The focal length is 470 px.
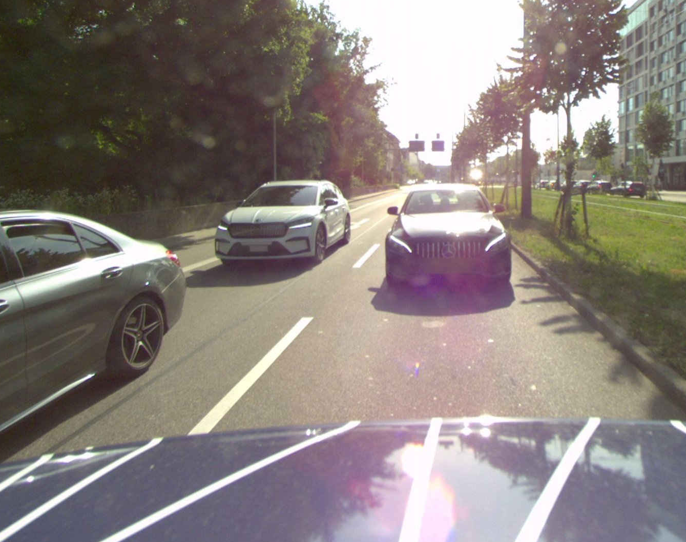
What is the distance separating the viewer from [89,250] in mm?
4106

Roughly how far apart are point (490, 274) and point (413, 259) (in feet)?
3.49

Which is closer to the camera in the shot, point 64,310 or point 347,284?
point 64,310

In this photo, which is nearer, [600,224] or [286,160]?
[600,224]

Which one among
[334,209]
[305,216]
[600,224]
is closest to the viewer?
[305,216]

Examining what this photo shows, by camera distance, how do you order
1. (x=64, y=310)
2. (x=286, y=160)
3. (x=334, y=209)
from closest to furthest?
(x=64, y=310) → (x=334, y=209) → (x=286, y=160)

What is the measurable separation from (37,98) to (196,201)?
5867mm

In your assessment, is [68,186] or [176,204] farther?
[176,204]

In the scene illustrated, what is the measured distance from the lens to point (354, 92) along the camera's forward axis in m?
30.5

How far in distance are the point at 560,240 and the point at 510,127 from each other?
1052 cm

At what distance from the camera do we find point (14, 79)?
1148 cm

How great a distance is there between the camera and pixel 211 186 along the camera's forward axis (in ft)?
64.6

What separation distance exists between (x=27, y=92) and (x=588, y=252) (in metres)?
13.2

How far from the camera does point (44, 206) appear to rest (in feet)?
36.1

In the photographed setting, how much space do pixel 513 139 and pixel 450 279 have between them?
15787 mm

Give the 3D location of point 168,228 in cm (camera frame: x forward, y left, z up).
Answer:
(1396, 458, 126)

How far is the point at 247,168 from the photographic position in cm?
2243

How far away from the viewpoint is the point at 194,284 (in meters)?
8.66

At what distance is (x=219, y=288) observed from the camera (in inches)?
325

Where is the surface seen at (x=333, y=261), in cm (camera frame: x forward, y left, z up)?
(1018, 12, 22)

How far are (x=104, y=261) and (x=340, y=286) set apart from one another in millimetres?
3905

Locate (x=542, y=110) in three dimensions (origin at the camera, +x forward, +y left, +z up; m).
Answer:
(10.13, -4.79, 3.80)

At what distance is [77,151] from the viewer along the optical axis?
12.5 m
